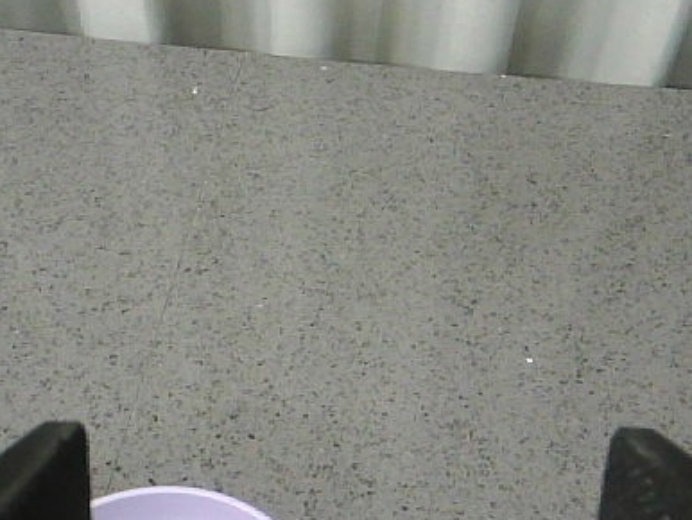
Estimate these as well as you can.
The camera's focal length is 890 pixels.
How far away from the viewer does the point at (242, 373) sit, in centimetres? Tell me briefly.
Estimated at 45.5 cm.
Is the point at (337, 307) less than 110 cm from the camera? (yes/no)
yes
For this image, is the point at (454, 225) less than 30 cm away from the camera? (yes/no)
no
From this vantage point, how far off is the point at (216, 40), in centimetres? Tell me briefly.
67.5 cm or so.
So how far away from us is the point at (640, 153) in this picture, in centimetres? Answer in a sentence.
Its depth is about 59.6 cm.
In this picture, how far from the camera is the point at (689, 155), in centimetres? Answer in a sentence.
The camera is 59.6 cm from the point at (689, 155).
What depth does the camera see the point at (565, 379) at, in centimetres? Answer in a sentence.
The depth is 46.4 cm.
